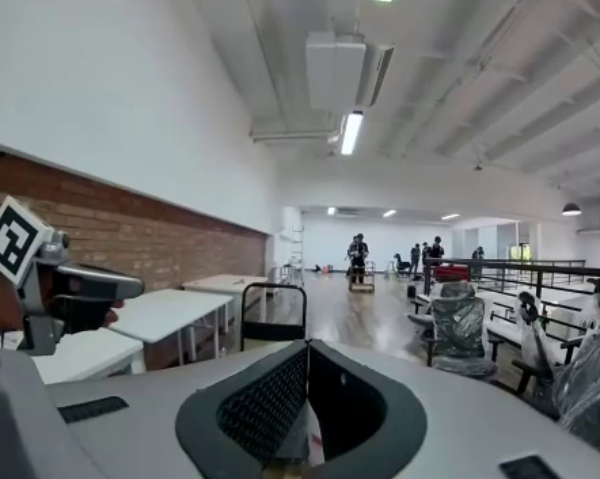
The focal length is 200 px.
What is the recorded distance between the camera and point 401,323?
111.36 inches

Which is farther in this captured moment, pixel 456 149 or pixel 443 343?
pixel 456 149

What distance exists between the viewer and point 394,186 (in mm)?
4291

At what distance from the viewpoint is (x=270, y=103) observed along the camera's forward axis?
256.7cm

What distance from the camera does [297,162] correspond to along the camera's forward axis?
4589 mm

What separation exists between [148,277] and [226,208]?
1185 millimetres

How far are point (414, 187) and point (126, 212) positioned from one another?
495.3 centimetres

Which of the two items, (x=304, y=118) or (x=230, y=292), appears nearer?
(x=230, y=292)

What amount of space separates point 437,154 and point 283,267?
449.8cm

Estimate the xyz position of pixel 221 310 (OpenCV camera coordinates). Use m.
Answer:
(-0.975, 0.876, 2.393)

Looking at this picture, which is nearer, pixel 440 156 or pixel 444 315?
pixel 444 315

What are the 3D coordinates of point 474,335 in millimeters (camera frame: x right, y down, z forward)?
(1563, 864, 1391)

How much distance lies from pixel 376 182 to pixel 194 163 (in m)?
3.847

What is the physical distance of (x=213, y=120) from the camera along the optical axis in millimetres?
1813

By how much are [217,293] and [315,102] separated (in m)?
2.185

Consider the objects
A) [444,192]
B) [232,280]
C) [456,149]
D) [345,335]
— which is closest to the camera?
[232,280]

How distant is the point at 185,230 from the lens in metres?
1.732

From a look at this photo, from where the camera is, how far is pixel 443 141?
3.681m

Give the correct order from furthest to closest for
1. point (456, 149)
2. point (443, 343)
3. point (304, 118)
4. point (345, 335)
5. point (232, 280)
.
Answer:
point (456, 149) → point (304, 118) → point (345, 335) → point (232, 280) → point (443, 343)

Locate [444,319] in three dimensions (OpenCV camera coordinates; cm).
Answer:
(135.5, 75.1, 160.5)

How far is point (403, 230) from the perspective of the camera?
17.587 ft

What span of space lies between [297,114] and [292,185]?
1.764 m

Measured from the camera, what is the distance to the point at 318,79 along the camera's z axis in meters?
1.671
